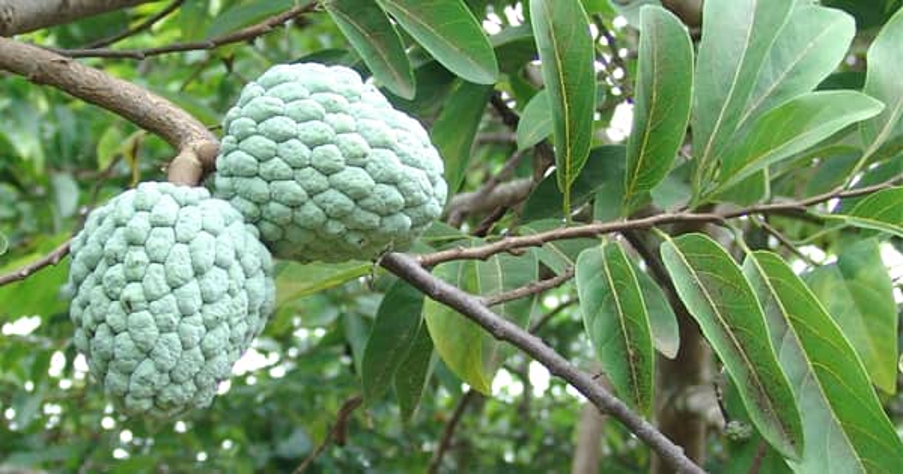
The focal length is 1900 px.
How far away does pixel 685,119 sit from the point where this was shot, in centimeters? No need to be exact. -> Looks like 76 cm.
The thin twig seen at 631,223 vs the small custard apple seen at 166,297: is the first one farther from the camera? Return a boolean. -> true
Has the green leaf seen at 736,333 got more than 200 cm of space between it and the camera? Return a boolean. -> false
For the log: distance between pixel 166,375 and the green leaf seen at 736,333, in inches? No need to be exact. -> About 9 in apart.
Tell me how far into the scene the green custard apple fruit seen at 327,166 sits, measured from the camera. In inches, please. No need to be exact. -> 26 in or so.
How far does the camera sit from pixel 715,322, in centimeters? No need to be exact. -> Somewhere near 73 cm.
